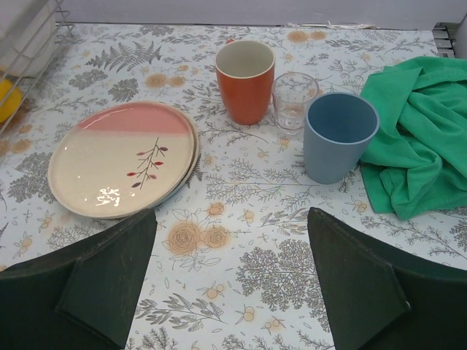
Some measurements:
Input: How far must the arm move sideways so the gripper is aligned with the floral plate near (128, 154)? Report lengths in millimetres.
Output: left: 151 millimetres
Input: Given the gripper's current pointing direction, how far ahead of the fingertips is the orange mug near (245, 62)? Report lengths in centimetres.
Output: 31.6 centimetres
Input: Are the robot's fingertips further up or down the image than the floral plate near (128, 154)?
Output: down
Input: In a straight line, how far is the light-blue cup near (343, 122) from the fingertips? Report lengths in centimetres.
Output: 26.1 centimetres
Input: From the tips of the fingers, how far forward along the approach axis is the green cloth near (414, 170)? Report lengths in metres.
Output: 0.132 metres
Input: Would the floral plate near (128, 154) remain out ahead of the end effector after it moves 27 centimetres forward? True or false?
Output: false
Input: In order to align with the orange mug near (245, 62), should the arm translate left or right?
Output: right
